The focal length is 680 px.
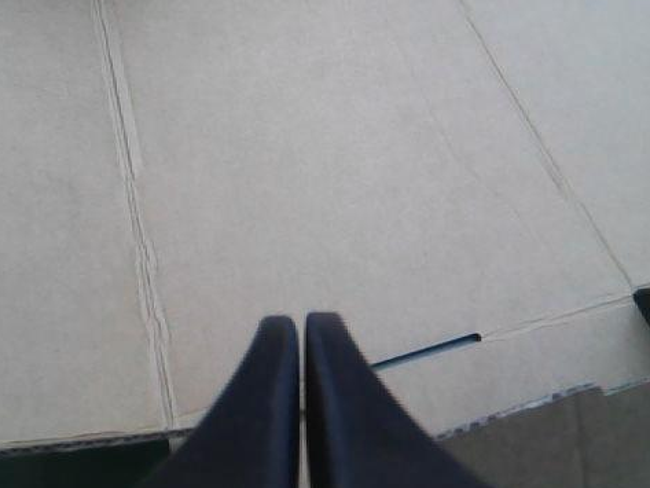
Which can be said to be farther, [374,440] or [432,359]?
[432,359]

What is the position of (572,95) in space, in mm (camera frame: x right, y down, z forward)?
(114, -69, 317)

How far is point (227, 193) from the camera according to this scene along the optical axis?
0.974 feet

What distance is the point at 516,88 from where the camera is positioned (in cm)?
31.9

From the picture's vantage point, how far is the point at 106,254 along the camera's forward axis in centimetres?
27.8

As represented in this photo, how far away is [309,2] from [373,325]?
0.18 m

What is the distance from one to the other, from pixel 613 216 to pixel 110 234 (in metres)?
0.21

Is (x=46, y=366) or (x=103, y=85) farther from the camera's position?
(x=103, y=85)

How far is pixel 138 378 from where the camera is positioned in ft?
0.85

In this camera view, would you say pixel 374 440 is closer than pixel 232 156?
Yes

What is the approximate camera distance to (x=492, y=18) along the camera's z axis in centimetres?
33.9

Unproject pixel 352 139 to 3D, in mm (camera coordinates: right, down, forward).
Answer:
(13, -48, 308)

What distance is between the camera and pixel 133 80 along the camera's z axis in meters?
0.33

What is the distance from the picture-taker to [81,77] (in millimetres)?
322

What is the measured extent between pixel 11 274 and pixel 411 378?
152 millimetres

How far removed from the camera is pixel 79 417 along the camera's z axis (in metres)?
0.24

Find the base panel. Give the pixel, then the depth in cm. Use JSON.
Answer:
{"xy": [314, 153], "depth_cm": 30.5}

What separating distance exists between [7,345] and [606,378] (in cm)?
21.2
